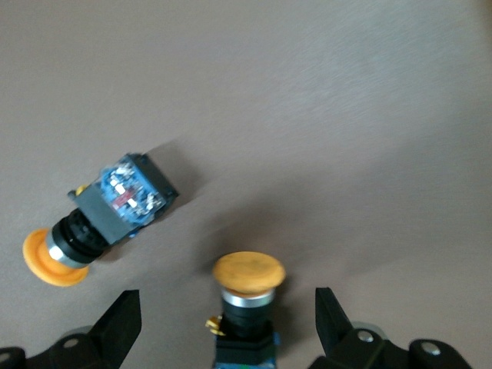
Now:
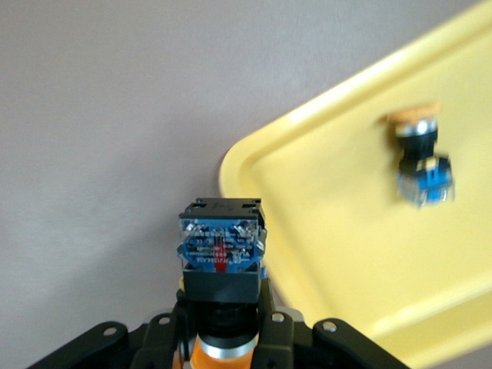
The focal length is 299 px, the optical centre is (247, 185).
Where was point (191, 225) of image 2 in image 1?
moved
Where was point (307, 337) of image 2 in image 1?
on the gripper
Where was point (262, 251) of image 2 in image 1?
moved
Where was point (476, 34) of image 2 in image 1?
out of view
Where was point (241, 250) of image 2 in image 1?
moved
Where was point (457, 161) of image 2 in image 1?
out of view
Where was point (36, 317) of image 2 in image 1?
[94, 153]
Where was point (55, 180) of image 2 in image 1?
out of view
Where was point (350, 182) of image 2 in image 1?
out of view
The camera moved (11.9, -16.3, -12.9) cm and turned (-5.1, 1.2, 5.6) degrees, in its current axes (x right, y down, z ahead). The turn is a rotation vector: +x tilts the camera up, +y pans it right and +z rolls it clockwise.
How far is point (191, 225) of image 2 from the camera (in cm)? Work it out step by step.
In image 1: it moved, so can't triangulate
Estimated depth ≈ 12.1 cm
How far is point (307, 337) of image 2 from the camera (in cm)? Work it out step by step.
In image 1: it moves with the camera, so can't triangulate
Estimated depth ≈ 11.1 cm
